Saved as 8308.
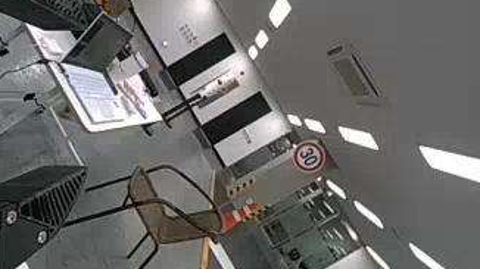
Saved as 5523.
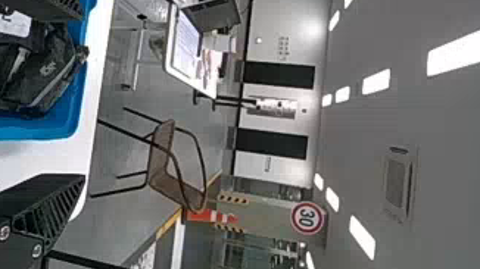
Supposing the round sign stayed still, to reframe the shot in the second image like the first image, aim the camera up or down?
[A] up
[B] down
[B]
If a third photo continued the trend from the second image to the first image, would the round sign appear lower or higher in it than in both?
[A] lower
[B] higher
[B]
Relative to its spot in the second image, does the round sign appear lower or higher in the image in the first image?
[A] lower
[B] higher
[B]
